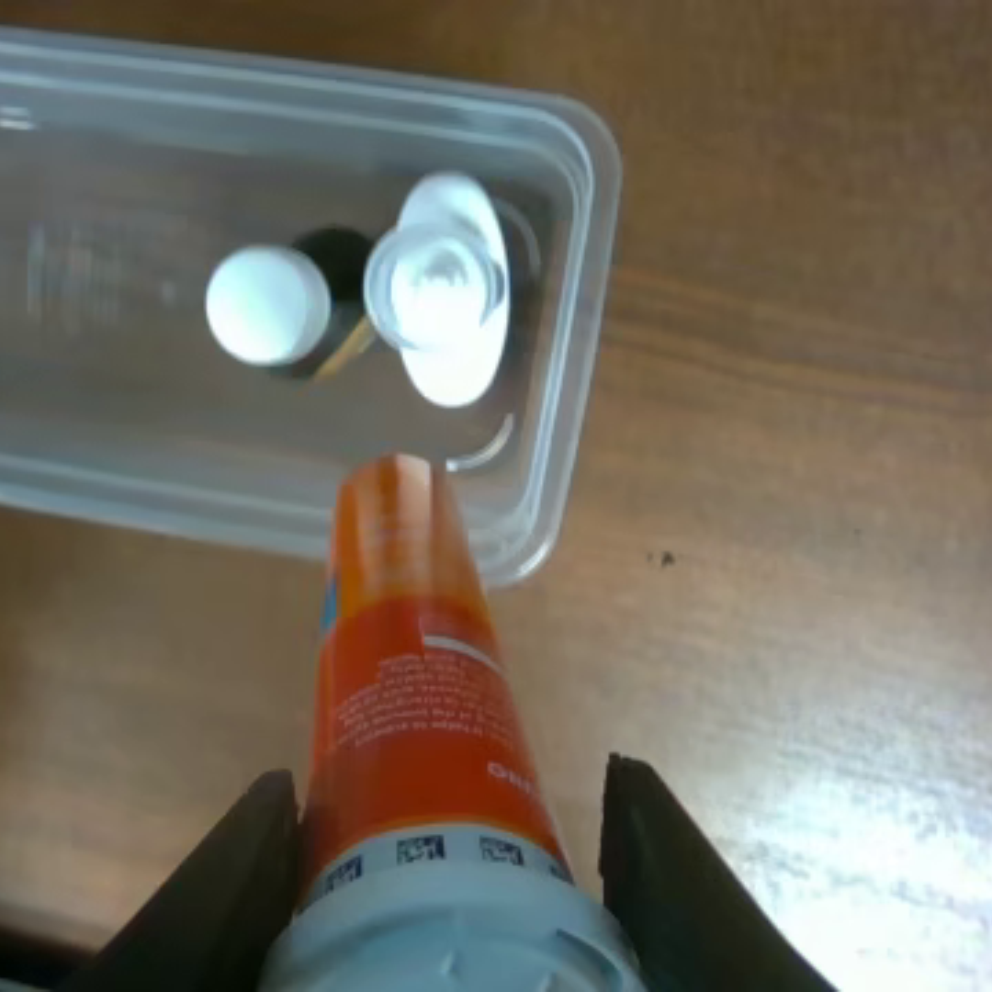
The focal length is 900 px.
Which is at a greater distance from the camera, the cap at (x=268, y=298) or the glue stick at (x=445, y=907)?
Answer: The cap is farther.
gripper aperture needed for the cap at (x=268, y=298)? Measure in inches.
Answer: Something like 1.2in.
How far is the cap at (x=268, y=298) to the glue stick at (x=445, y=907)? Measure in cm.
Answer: Roughly 18.5cm in a straight line.
